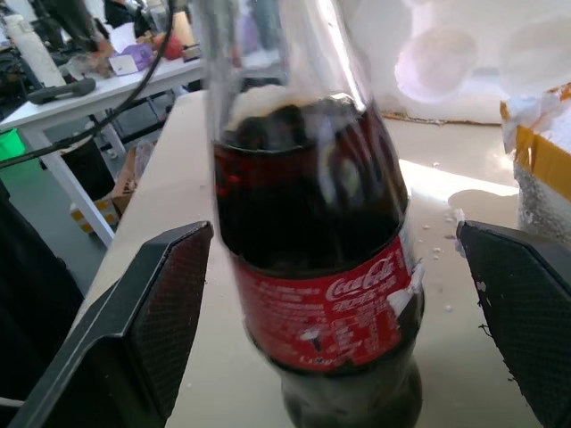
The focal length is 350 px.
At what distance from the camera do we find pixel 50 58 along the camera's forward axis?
1.131 m

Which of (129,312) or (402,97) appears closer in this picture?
(129,312)

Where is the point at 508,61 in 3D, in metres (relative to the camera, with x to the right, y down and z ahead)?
(0.179, -0.120, 0.274)

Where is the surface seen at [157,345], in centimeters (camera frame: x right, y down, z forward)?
(-2.3, 2.5, 6.5)

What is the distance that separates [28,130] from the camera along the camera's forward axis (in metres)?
1.038

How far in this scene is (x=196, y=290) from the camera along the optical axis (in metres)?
0.087

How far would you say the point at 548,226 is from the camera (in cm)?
12.6

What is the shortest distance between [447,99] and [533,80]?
6.6cm

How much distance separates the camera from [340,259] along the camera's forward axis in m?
0.084

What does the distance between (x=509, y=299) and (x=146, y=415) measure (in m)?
0.078

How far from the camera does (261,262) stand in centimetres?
8.8

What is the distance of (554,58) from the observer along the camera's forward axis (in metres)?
0.255

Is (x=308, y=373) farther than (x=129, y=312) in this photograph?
Yes

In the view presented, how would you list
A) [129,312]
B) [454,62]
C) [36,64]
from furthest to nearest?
[36,64] > [454,62] > [129,312]

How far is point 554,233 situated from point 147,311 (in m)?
0.136

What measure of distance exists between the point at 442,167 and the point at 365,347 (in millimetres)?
240

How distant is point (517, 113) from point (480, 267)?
0.074m

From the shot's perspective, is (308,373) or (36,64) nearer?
(308,373)

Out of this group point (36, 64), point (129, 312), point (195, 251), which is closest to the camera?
point (129, 312)

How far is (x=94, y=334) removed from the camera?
0.057m

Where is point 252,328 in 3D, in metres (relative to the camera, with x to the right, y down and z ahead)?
(-0.009, 0.035, 0.107)

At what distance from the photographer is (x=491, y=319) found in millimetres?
84

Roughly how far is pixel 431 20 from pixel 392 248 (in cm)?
27.9
